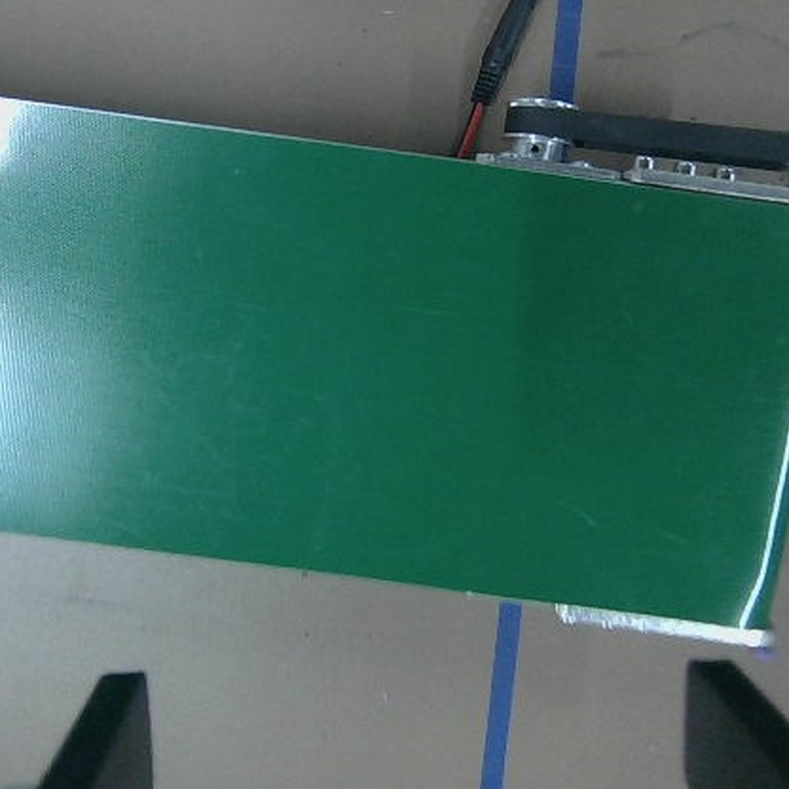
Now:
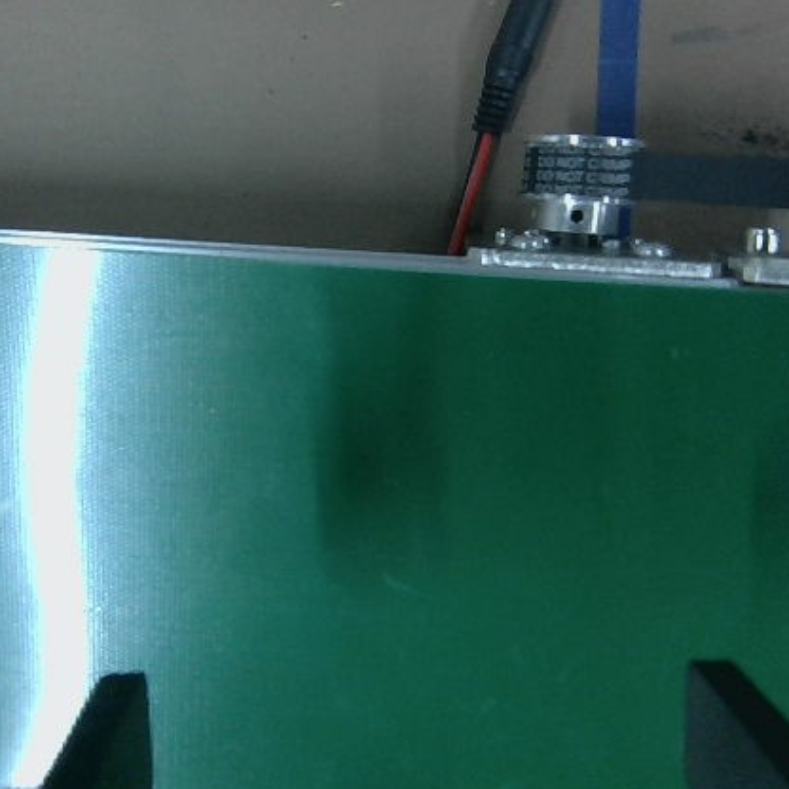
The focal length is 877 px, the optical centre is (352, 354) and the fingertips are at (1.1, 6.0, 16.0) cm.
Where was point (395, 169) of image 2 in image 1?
[418, 119]
